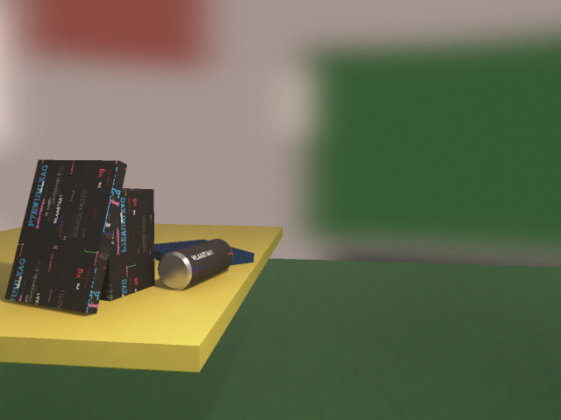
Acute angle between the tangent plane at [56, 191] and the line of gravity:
18 degrees
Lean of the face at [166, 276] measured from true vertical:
0 degrees
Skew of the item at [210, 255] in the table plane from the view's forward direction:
20 degrees
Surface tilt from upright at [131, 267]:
0 degrees
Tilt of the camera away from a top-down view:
85 degrees
